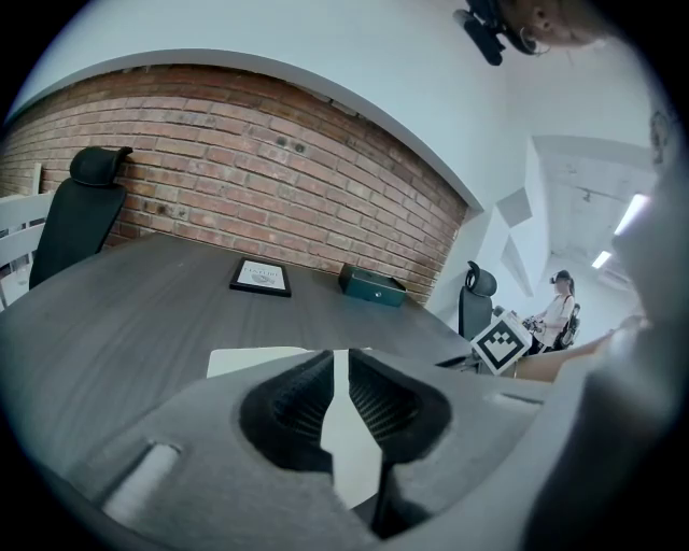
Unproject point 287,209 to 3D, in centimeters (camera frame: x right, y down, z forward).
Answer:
(-21.1, -24.1, 57.6)

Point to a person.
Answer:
[559,307]

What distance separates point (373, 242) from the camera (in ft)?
2.50

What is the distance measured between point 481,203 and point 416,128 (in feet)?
2.09

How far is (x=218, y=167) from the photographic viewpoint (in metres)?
0.43

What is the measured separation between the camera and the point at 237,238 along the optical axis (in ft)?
1.79

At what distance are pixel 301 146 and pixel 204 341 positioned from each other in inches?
25.78

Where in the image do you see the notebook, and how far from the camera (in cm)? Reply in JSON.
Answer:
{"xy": [250, 361], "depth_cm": 18.5}

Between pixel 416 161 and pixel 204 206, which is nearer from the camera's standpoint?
pixel 204 206

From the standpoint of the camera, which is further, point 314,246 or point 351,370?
point 314,246

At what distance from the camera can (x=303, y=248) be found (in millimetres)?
652

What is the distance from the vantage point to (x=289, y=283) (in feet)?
1.49

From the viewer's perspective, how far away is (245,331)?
24.4cm

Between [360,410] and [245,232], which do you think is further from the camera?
[245,232]

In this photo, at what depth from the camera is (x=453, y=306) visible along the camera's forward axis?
0.94 meters

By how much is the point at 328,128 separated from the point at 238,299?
2.190ft

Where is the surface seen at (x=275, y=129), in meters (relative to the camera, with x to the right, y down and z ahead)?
(-0.247, -0.516, 0.446)

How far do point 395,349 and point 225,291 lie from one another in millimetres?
414

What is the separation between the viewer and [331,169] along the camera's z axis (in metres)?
0.57
